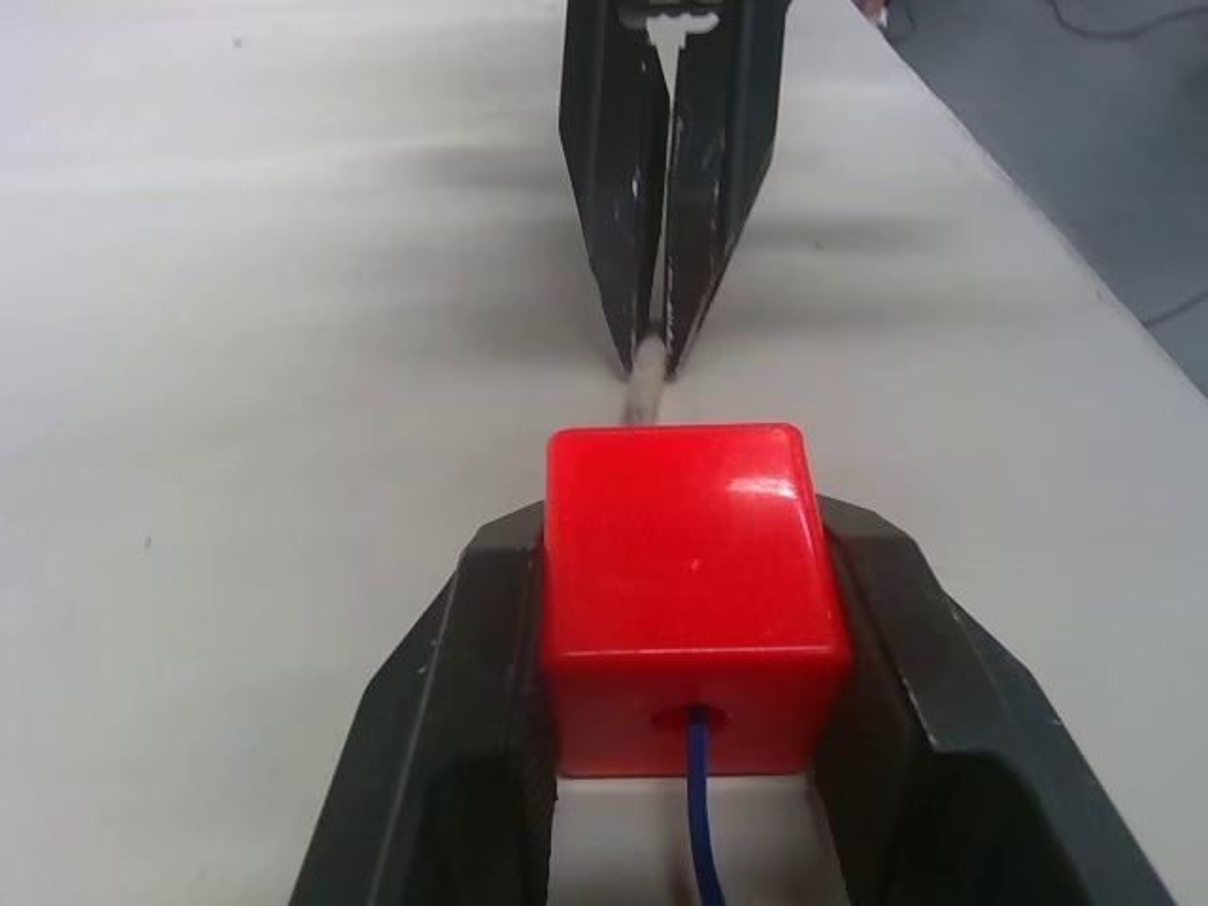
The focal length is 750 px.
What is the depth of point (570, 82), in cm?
11.5
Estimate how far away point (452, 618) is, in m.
0.07
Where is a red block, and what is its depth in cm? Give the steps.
Position in the image: (689, 584)
Opposite edges: (545, 603), (837, 597)
Size in the image = sqrt((837 - 545)**2 + (603 - 597)**2) = 292 px
Physical size ~ 2.8 cm
Distance = focal length * physical size / size in the image = 750 * 2.8 / 292 = 7.2 cm
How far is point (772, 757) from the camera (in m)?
0.08
